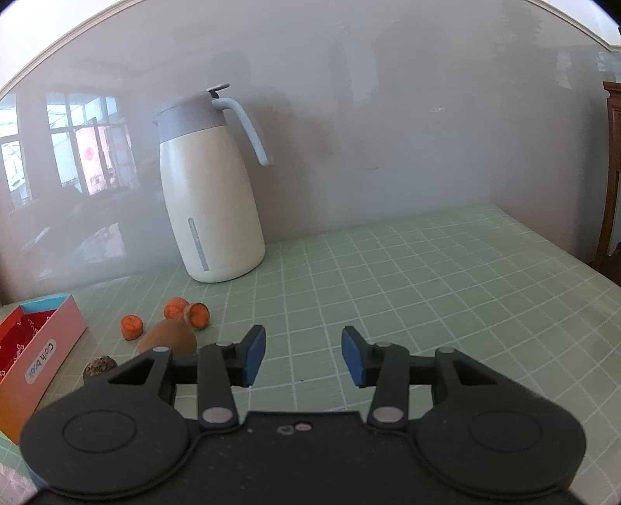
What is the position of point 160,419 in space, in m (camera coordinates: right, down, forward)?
(-0.032, 0.034, 0.051)

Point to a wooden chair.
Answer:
[613, 186]

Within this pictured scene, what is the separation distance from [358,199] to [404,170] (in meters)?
0.10

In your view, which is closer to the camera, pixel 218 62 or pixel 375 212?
pixel 218 62

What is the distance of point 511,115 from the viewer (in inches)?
16.89

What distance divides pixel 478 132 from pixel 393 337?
457mm

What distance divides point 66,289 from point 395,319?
675 mm

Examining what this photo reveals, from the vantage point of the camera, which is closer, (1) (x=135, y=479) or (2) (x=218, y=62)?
(1) (x=135, y=479)

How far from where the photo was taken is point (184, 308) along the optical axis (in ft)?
0.98

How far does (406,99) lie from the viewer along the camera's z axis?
419mm

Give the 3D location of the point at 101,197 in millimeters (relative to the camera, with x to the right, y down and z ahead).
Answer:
(-389, -130, 442)

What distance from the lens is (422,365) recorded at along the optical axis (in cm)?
8.4

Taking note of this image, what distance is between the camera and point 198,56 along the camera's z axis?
1.186 feet

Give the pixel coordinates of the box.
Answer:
(39, 350)

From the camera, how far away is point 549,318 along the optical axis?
0.678 ft

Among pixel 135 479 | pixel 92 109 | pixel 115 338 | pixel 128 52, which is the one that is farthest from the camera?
pixel 92 109

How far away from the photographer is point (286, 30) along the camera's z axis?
0.36 m

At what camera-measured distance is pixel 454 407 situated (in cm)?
5.6

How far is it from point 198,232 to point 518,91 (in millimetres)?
679

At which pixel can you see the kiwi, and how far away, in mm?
[169, 336], 238 mm
